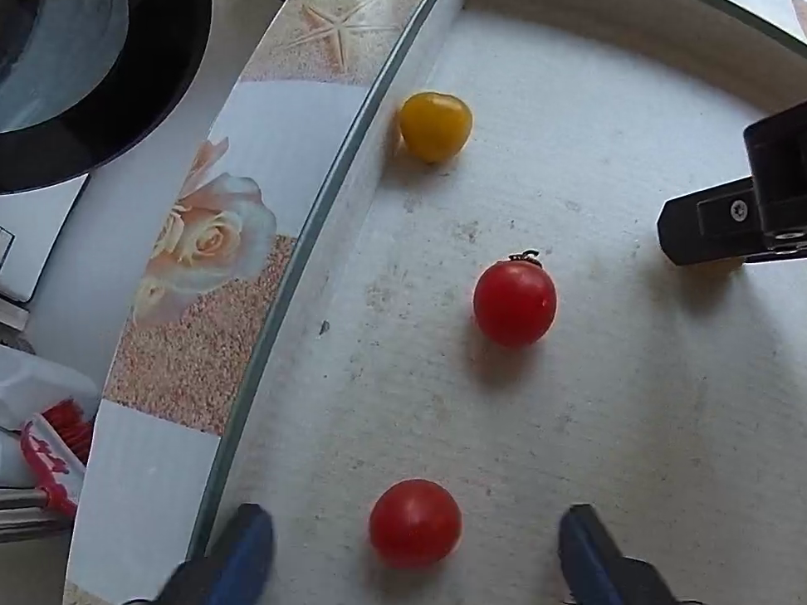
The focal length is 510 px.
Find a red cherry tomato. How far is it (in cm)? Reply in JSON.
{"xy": [417, 517], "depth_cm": 11.0}
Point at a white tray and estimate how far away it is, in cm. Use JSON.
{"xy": [749, 424], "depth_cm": 13.1}
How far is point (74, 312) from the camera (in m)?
0.71
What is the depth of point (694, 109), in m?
0.15
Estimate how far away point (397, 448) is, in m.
0.13
